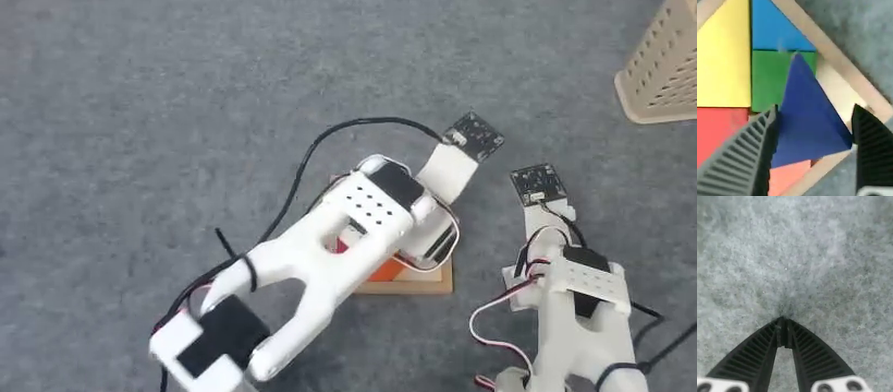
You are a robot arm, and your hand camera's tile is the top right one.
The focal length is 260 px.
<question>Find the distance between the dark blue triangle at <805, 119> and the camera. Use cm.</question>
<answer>Roughly 12.1 centimeters</answer>
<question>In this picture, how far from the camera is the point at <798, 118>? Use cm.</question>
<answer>Roughly 12.2 centimeters</answer>
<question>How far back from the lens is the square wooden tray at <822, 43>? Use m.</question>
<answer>Roughly 0.138 meters</answer>
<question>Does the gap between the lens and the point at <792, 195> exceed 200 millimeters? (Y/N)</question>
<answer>N</answer>
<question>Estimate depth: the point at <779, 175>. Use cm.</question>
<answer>Roughly 16.2 centimeters</answer>
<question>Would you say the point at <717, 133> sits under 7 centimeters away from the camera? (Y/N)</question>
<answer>N</answer>
